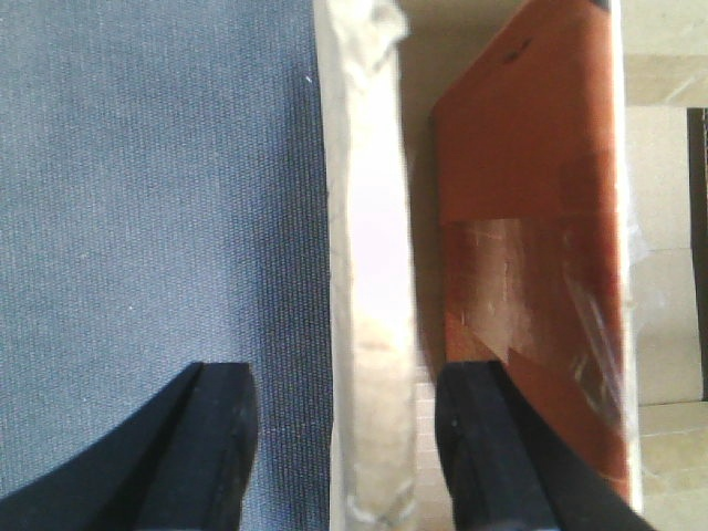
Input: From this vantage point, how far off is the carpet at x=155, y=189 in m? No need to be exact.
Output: ~0.26 m
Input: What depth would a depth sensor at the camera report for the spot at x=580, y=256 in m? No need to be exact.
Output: ~0.12 m
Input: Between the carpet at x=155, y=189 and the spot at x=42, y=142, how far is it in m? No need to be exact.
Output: ~0.06 m
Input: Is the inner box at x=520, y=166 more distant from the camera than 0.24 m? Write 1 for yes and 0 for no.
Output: 0
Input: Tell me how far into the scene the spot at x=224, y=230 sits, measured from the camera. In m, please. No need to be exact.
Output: ~0.27 m
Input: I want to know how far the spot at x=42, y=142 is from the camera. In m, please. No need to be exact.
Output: ~0.26 m
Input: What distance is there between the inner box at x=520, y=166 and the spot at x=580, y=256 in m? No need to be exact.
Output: ~0.04 m
